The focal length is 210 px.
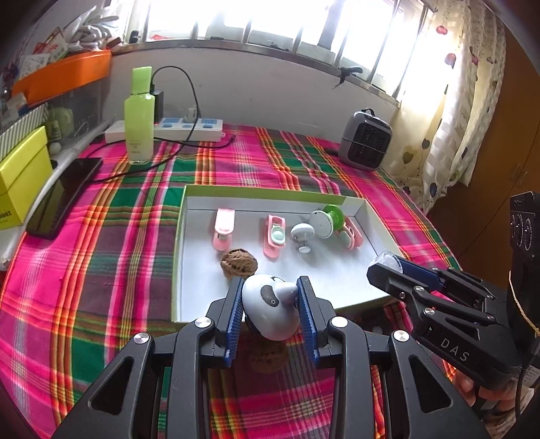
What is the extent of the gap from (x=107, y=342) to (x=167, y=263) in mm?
96

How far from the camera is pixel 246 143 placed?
0.40 meters

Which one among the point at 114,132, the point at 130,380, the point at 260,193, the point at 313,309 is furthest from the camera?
the point at 114,132

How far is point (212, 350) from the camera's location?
0.221ft

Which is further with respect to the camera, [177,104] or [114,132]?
[177,104]

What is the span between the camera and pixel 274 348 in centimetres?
12.9

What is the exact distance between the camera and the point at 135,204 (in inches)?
8.50

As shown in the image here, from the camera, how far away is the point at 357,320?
0.18 m

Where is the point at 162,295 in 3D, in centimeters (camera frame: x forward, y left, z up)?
(15.4, 9.2, -5.6)

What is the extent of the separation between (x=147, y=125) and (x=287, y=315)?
309 mm

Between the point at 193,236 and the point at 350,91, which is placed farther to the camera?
the point at 350,91

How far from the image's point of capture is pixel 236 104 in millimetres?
498

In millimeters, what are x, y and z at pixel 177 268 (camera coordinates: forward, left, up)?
(153, 74, -32)

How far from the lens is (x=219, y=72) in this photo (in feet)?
1.39

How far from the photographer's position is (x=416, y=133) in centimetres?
55.0

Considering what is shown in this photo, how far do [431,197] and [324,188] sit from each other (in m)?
0.47

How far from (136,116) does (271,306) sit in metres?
0.30

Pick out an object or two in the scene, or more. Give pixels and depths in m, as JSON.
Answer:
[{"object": "jar", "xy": [388, 261], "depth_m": 0.155}, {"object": "walnut", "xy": [239, 263], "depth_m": 0.168}, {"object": "white shallow box", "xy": [368, 216], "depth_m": 0.271}]
